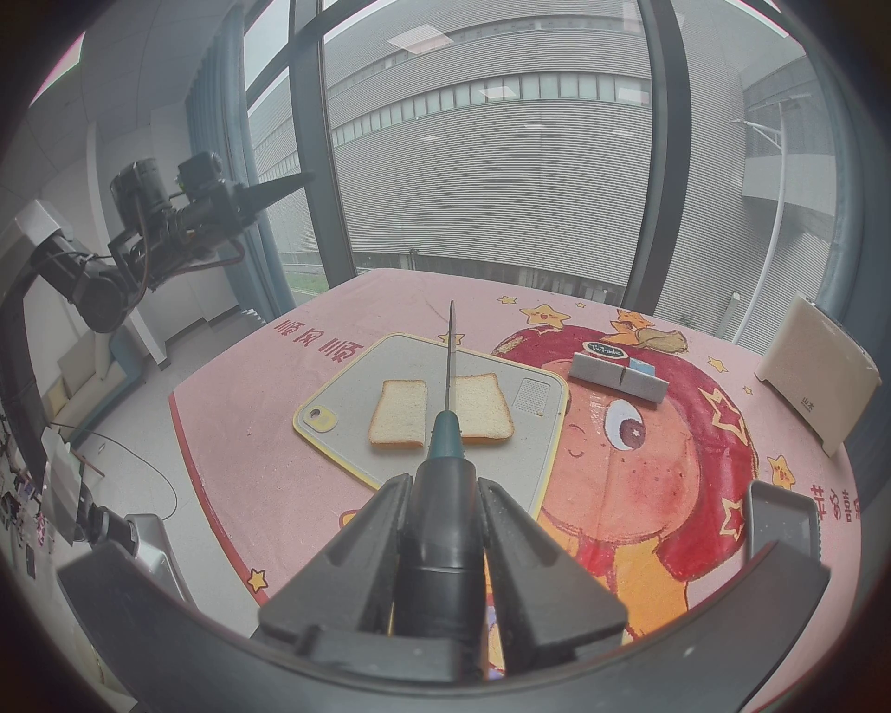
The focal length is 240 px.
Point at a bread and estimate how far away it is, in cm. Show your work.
Position in the image: (400, 414)
Edges: (374, 413), (425, 414)
Span in the image = √((425 - 374)² + (414 - 413)²) = 51 px
Real span ≈ 5.0 cm
Depth = focal length × real span / span in the image = 240 × 5.0 / 51 = 23.5 cm
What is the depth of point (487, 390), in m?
0.24
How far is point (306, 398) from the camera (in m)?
0.27
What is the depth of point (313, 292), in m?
1.67
